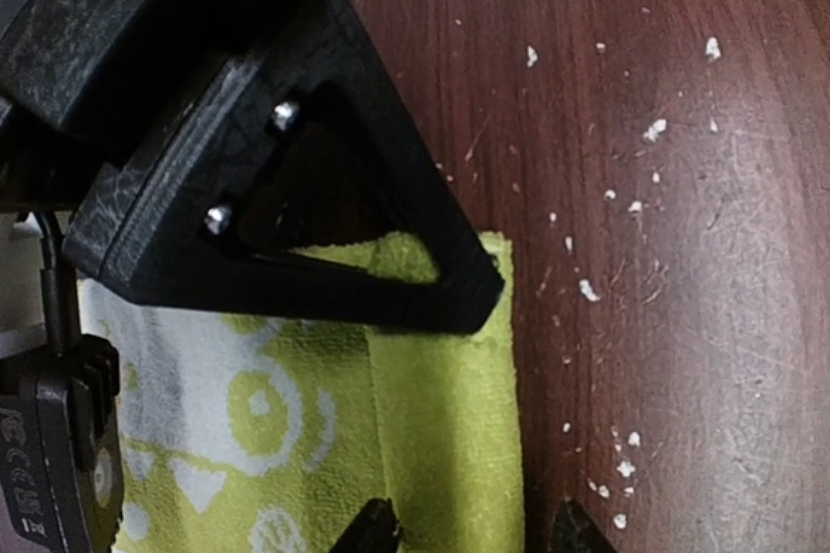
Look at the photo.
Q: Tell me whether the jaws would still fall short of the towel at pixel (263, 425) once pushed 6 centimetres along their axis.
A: Nope
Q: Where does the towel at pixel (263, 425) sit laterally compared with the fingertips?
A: 6.2 centimetres to the left
